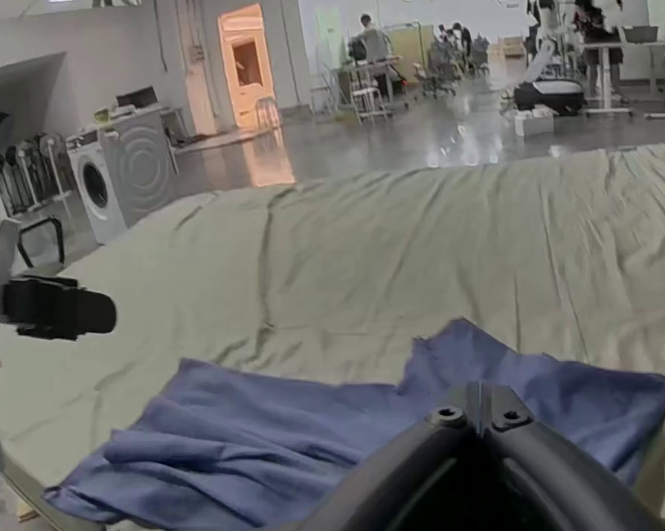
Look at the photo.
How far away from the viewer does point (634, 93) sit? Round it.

About 374 centimeters from the camera.

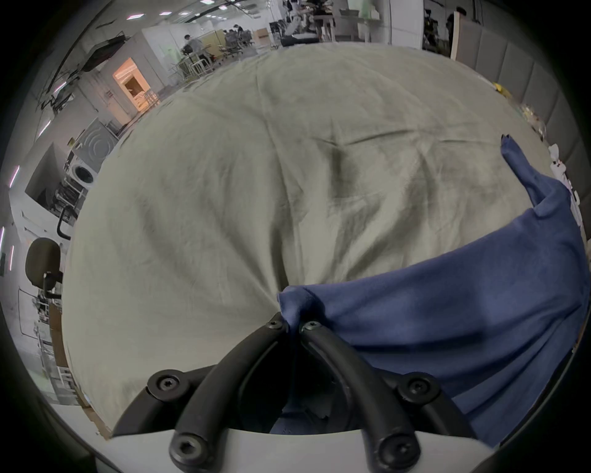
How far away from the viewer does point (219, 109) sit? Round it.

About 19 centimeters from the camera.

